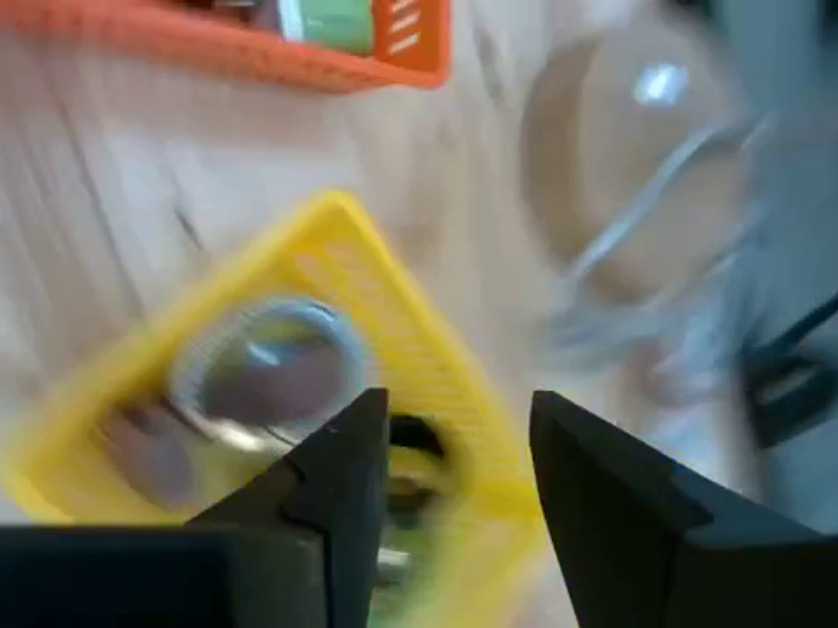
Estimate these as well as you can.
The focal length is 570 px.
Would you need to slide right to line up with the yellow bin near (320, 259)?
No.
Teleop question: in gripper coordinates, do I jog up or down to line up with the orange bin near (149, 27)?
Up.
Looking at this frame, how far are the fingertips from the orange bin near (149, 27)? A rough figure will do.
12 centimeters.
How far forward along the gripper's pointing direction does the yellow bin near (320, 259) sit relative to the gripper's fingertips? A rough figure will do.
9 centimeters.
